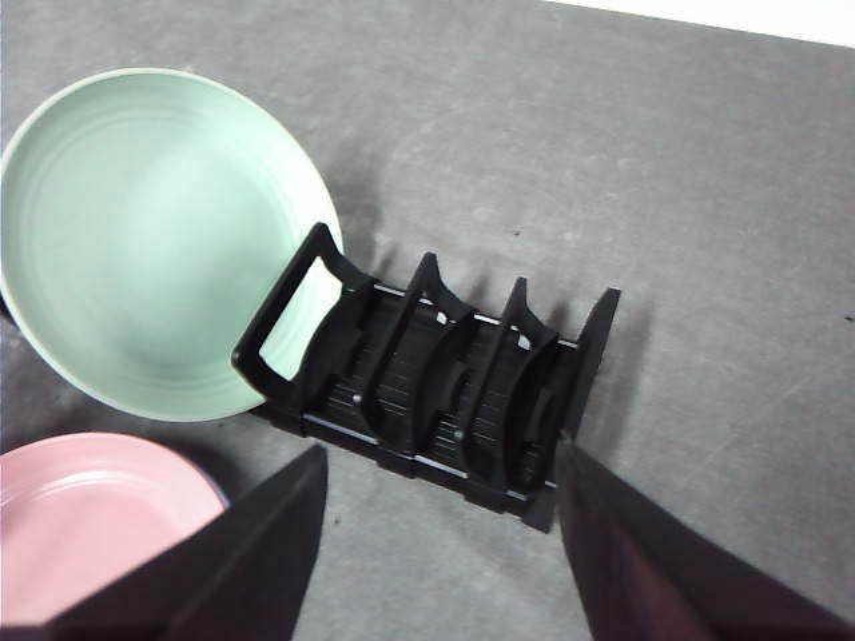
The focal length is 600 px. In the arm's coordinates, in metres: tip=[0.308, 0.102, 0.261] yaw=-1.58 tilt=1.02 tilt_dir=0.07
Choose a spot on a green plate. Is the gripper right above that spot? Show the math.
Green plate: at (162, 199)
Where the gripper would land: below the picture
Offset right in the picture ≈ -0.178 m
Offset up in the picture ≈ 0.218 m
Picture right, in the arm's axes = (cos(yaw), sin(yaw)) = (cos(-1.58), sin(-1.58)) = (-0.009, -1.000)
Picture up, in the arm's axes = (-sin(yaw), cos(yaw)) = (1.000, -0.009)
Move = offset right × picture right + offset up × picture up = -0.178 × (-0.009, -1.000) + 0.218 × (1.000, -0.009) = (0.220, 0.176) m
Goal = tip + move = (0.308, 0.102) + (0.220, 0.176) = (0.528, 0.278) m
Length of the move = √(0.220² + 0.176²) = 0.282 m
Lined up (within 0.02 m)? 0.282 ≥ 0.02, so no
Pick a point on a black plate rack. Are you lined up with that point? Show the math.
Black plate rack: at (396, 407)
Where the gripper would land: below the picture
Offset right in the picture ≈ -0.053 m
Offset up in the picture ≈ 0.126 m
Picture right, in the arm's axes = (cos(yaw), sin(yaw)) = (cos(-1.58), sin(-1.58)) = (-0.009, -1.000)
Picture up, in the arm's axes = (-sin(yaw), cos(yaw)) = (1.000, -0.009)
Move = offset right × picture right + offset up × picture up = -0.053 × (-0.009, -1.000) + 0.126 × (1.000, -0.009) = (0.126, 0.052) m
Goal = tip + move = (0.308, 0.102) + (0.126, 0.052) = (0.434, 0.154) m
Length of the move = √(0.126² + 0.052²) = 0.136 m
Lined up (within 0.02 m)? 0.136 ≥ 0.02, so no
